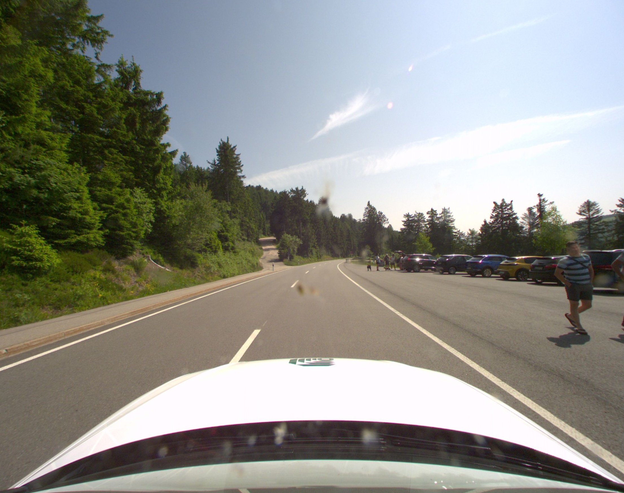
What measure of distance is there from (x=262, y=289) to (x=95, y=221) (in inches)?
323

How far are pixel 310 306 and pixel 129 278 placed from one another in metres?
9.22

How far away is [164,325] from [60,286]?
18.8 ft

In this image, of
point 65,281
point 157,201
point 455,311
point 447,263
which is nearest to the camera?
point 455,311

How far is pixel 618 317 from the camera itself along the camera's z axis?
5.47m

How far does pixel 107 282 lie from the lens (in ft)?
35.5

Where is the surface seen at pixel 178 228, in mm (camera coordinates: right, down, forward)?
(-10483, -1344, 21358)

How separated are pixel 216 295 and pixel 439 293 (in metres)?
9.01

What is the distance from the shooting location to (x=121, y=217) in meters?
13.9

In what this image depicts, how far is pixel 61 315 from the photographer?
7.99 metres

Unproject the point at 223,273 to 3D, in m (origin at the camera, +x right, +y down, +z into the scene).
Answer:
(-7.32, 2.22, 22.41)

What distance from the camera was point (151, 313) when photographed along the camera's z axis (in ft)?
25.4

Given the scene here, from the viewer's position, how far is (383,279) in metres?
16.8

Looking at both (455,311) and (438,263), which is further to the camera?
(438,263)

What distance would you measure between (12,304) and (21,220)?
5198mm

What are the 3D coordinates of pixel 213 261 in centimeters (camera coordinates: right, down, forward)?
(-799, 124, 2200)

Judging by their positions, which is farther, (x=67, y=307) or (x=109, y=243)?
(x=109, y=243)

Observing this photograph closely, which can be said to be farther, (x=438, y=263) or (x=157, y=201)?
(x=438, y=263)

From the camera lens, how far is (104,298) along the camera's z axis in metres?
9.82

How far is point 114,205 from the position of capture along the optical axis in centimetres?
1397

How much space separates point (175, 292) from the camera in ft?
41.9

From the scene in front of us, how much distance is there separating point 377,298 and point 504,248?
86633mm

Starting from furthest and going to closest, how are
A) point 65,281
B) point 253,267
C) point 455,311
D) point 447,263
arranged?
point 253,267 > point 447,263 > point 65,281 > point 455,311
